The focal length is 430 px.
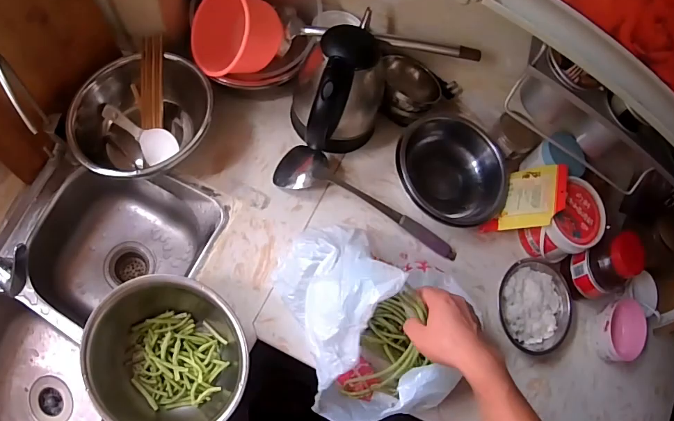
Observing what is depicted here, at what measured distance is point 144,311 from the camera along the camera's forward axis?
57.5 centimetres

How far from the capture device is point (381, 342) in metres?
0.596

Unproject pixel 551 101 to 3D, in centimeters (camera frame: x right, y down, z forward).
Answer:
(32.2, -16.3, 56.6)

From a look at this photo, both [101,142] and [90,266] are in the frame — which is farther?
[90,266]

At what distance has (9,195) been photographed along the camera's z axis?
63.0 cm

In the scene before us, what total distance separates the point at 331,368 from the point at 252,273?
21.5 centimetres

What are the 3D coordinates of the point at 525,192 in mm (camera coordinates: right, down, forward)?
(312, -33, 657)

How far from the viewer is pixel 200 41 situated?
66.5cm

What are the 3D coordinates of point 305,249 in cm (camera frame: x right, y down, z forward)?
(-4.3, 5.3, 57.2)

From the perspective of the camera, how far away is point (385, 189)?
2.347 feet

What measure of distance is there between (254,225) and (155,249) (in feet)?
0.851

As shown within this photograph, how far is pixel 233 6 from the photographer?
598 millimetres

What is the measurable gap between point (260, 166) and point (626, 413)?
80.5 cm

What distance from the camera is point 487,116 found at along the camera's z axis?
2.527 ft

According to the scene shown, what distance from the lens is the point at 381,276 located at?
476mm

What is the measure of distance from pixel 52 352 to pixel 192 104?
594 mm

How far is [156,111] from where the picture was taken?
660 millimetres

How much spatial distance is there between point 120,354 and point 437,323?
444 mm

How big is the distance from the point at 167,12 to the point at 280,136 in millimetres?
295
